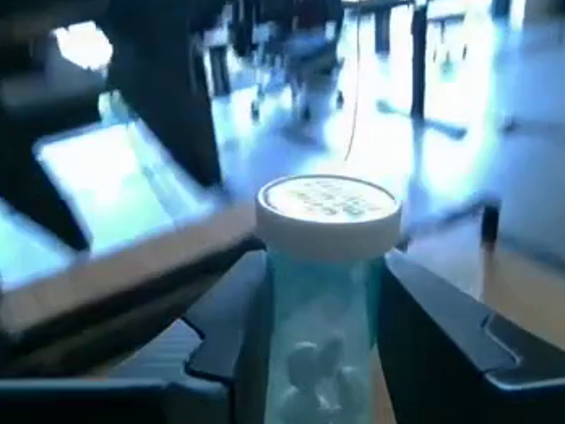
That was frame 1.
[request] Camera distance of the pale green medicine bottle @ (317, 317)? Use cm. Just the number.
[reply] 9.1
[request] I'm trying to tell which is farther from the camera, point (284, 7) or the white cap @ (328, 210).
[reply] point (284, 7)
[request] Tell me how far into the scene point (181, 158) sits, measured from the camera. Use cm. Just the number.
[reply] 20.5
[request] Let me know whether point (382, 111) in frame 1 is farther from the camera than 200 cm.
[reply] yes
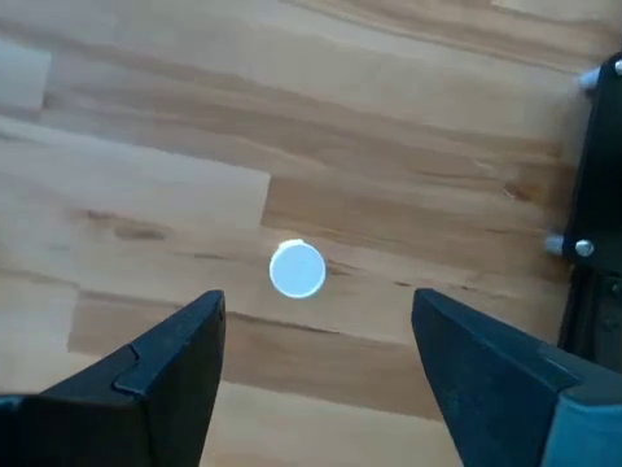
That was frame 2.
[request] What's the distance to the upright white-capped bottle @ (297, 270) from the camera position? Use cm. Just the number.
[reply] 20.1
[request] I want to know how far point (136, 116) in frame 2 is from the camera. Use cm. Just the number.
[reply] 24.9
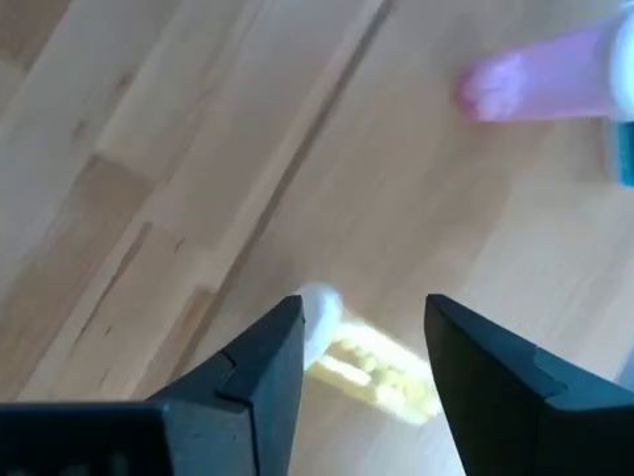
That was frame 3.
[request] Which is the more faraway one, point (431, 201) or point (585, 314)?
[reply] point (585, 314)
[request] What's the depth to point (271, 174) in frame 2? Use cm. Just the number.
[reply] 26.1
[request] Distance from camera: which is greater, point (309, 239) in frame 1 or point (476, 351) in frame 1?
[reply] point (309, 239) in frame 1
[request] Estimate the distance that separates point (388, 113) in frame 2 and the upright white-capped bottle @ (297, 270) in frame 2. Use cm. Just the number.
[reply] 12.8
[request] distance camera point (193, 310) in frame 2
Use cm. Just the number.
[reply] 8.9
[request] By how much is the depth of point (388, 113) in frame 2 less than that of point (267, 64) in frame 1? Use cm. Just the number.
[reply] 302.1
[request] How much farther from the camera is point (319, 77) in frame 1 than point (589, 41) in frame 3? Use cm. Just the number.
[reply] 332.1
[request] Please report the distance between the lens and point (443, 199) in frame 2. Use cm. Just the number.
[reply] 27.6
